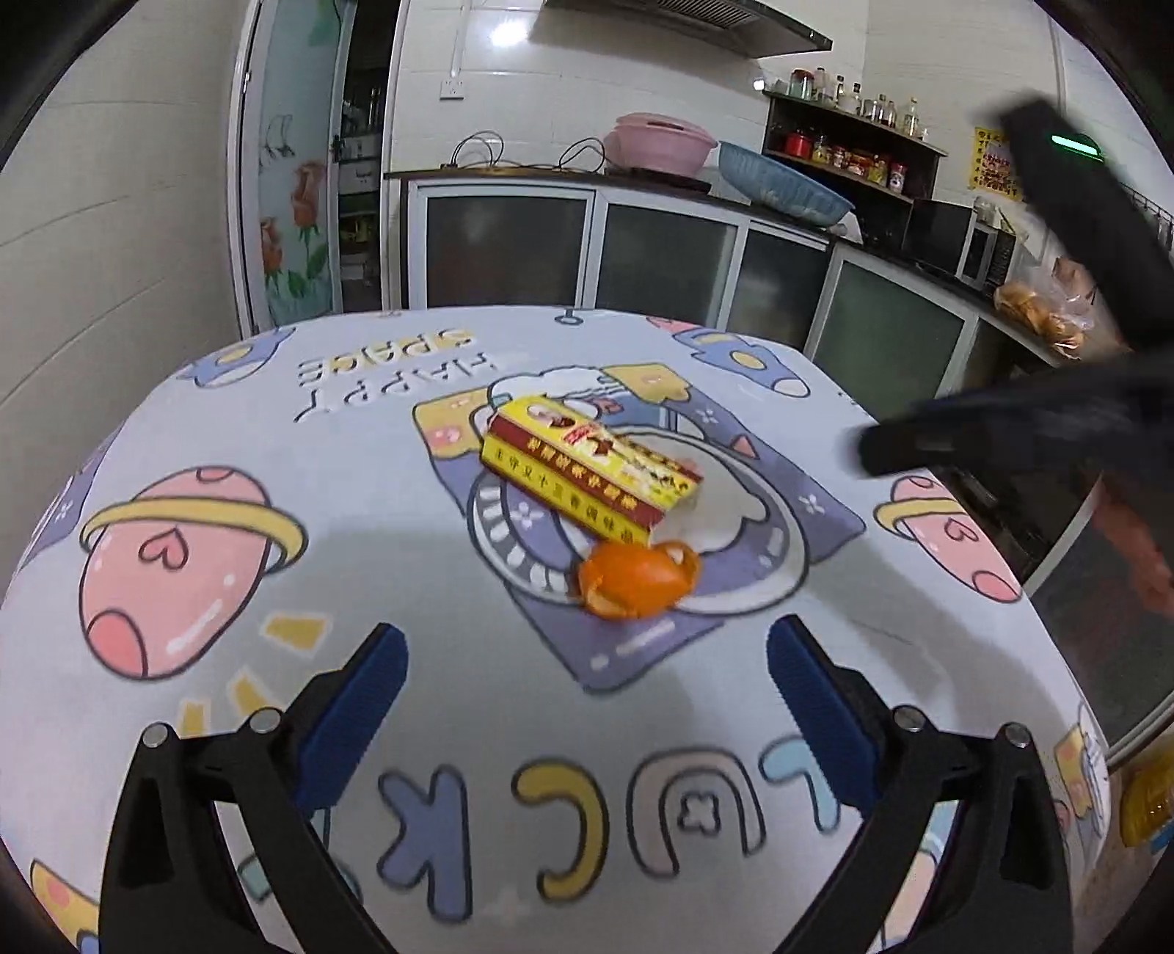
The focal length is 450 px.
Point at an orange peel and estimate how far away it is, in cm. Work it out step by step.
Pixel: (637, 582)
Opposite edges: (577, 580), (697, 580)
Size in pixels = 697 - 577 = 120 px
Actual size ≈ 5.5 cm
Distance from the camera = focal length * actual size / size in pixels = 450 * 5.5 / 120 = 20.6 cm
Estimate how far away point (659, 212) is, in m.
1.09
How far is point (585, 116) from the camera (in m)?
1.24
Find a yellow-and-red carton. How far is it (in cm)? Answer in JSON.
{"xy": [591, 474], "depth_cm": 23.3}
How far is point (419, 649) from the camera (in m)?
0.18
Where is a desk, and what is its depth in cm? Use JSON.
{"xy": [221, 412], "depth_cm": 27.9}
